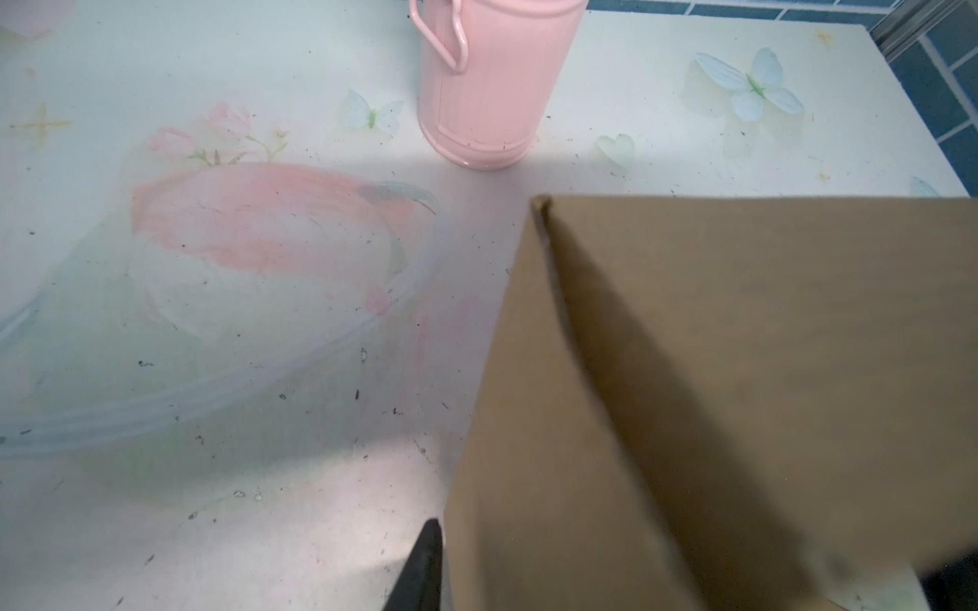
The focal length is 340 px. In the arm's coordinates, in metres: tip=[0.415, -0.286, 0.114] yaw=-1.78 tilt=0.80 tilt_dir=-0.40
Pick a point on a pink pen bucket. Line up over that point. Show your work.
Pink pen bucket: pixel (494, 52)
Going straight down, the gripper lands at: (435, 493)
Offset right in the picture ≈ 0.015 m
Offset up in the picture ≈ 0.207 m
Picture right, in the arm's axes = (cos(yaw), sin(yaw)) = (cos(-1.78), sin(-1.78)) = (-0.208, -0.978)
Picture up, in the arm's axes = (-sin(yaw), cos(yaw)) = (0.978, -0.208)
Move = offset right · picture right + offset up · picture up = 0.015 · (-0.208, -0.978) + 0.207 · (0.978, -0.208) = (0.199, -0.058) m
Target = tip + move = (0.415, -0.286) + (0.199, -0.058) = (0.614, -0.344) m
Distance to move = √(0.199² + (-0.058)²) = 0.207 m
Lined up before moving (within 0.02 m)? 0.207 ≥ 0.02, so no
